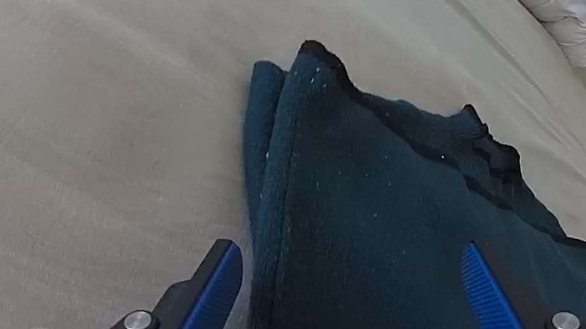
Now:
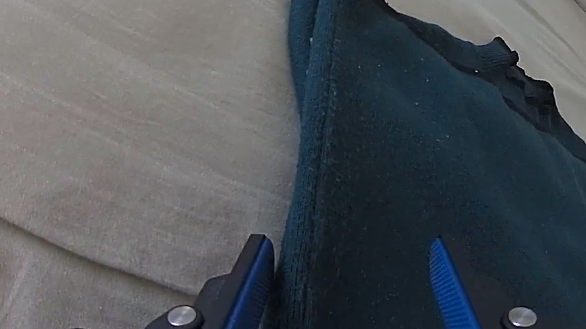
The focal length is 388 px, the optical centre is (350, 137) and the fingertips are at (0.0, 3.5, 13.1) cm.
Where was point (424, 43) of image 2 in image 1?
[390, 131]
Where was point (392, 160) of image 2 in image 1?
[345, 291]
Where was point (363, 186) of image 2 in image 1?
[314, 327]
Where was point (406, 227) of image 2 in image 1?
out of view
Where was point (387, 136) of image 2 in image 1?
[341, 265]
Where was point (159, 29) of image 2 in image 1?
[101, 149]
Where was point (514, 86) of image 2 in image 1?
[479, 159]
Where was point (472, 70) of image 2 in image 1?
[437, 153]
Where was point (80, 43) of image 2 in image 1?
[17, 173]
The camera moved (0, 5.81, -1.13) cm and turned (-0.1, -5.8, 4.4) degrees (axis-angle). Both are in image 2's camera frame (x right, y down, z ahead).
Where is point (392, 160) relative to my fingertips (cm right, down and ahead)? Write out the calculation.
Match in image 1: (345, 291)
Lens distortion: small
Without the rotation = (345, 291) rotated by (0.1, 5.8, -4.4) degrees = (396, 289)
Shift in y = 289 − 160 = 129 px
Pixels from centre = 289 − 137 = 152 px
Depth = (focal length × move down − pixels from centre × move ahead) / shift = (388 × 5.81 − 152 × (-1.13)) / 129 = (2254.28 − (-171.76)) / 129 = 2426.04 / 129 = 18.8 cm
Right of the camera = (x − centre x) × depth / focal length = (392 − 350) × 18.8 / 388 = 2.0 cm
Down from the camera = (y − centre y) × depth / focal length = (160 − 137) × 18.8 / 388 = 1.1 cm
From the fingertips = (right, down, depth) − fingertips = (2.0, 1.1, 18.8) − (0.0, 3.5, 13.1) = (2.0, -2.4, 5.7) cm
Would the fingertips close on that exact spot? no
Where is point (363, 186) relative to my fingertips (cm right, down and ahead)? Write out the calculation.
Match in image 1: (314, 327)
Lens distortion: too large to triangulate
Depth ≈ 16.3 cm
Right of the camera = (x − centre x) × depth / focal length = (363 − 350) × 16.3 / 388 = 0.5 cm
Down from the camera = (y − centre y) × depth / focal length = (186 − 137) × 16.3 / 388 = 2.1 cm
From the fingertips = (right, down, depth) − fingertips = (0.5, 2.1, 16.3) − (0.0, 3.5, 13.1) = (0.5, -1.4, 3.2) cm
Would the fingertips close on that exact spot? no
